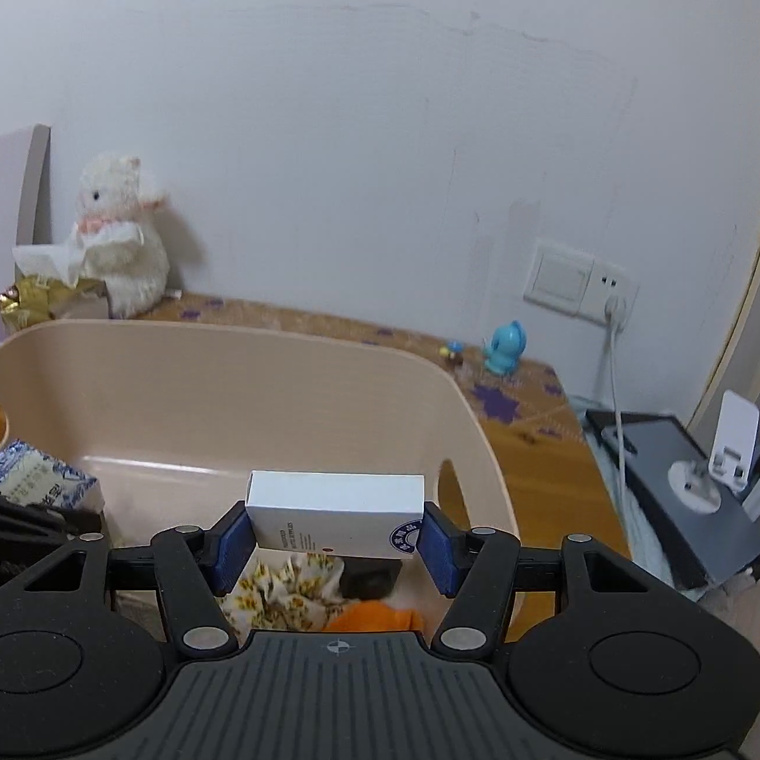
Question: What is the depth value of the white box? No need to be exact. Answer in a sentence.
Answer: Seen from the camera, the white box lies at a depth of 12 cm.

